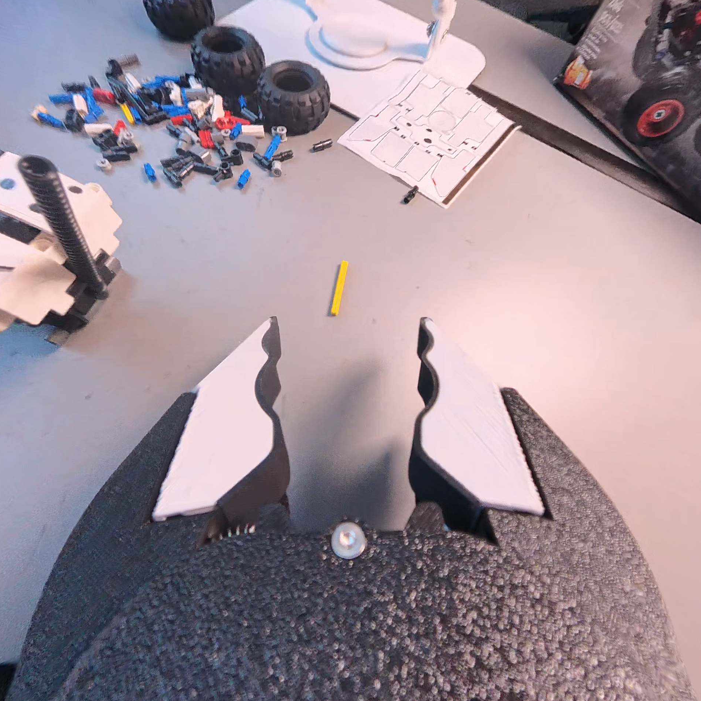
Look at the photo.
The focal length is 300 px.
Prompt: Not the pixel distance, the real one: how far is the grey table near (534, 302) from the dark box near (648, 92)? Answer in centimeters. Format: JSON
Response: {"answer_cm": 21}

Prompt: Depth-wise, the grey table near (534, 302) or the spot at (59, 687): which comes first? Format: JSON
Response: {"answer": "spot at (59, 687)"}

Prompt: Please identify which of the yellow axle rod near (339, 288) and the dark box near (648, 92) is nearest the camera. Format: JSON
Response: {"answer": "yellow axle rod"}

